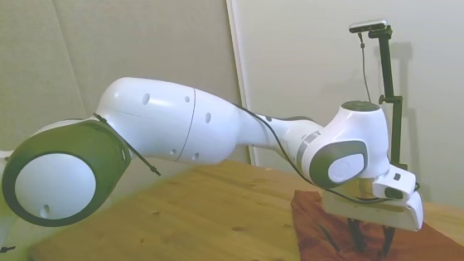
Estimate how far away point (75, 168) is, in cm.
33.8
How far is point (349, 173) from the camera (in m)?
0.556
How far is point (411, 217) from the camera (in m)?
0.613
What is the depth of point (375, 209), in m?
0.648
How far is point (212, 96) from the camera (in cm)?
46.9
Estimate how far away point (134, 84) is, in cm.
42.4
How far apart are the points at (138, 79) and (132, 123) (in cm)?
6.5
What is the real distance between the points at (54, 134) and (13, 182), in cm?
5.8
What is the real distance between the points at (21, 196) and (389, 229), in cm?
60.5
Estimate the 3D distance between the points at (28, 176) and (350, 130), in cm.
44.5
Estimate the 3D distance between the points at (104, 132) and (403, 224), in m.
0.542
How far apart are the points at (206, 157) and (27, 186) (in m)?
0.203
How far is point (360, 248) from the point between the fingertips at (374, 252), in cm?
3.0
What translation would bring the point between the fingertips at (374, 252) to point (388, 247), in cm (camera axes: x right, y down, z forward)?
1.4, -2.5, -3.9
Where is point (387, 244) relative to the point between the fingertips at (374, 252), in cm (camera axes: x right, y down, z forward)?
1.2, -3.1, -4.0
